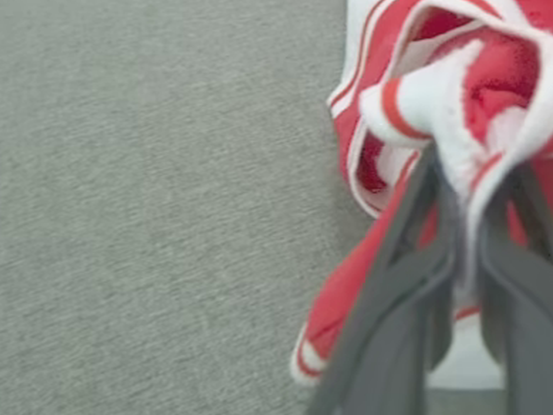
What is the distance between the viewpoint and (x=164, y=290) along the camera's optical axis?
25.0 cm

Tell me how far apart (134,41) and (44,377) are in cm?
17.8

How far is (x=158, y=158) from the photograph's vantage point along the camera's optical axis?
0.29 metres

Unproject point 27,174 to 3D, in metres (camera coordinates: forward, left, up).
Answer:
(0.299, 0.094, 0.014)

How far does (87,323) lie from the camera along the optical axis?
0.25m

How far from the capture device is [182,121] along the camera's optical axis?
0.30 m

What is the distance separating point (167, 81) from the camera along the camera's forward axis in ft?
1.07

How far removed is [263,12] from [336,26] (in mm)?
42

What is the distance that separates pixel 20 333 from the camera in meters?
0.25

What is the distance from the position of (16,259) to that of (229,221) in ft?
0.24

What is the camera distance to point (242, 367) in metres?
0.23

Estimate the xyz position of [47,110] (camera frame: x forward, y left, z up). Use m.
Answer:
(0.326, 0.096, 0.043)

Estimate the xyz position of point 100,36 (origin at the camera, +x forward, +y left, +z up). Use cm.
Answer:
(36.6, 8.5, 8.6)

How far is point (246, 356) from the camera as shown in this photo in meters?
0.23

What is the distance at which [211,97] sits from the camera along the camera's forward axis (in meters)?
0.31
